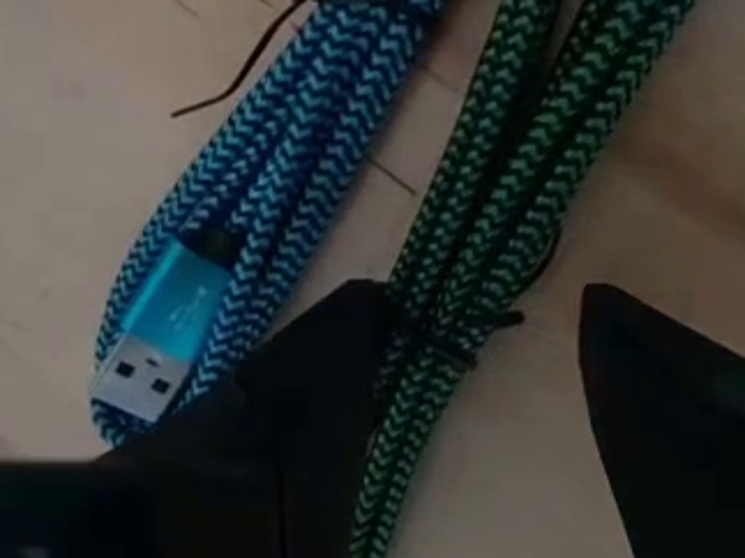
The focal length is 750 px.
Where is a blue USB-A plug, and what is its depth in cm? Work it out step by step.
Pixel: (176, 303)
Edge pixels: (134, 302), (206, 337)
Apparent span = √((206 - 134)² + (337 - 302)²) = 80 px
Physical span ≈ 1.3 cm
Distance from the camera = focal length × physical span / apparent span = 750 × 1.3 / 80 = 12.2 cm
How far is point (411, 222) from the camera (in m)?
0.119
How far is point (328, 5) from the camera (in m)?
0.109
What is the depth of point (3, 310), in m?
0.145
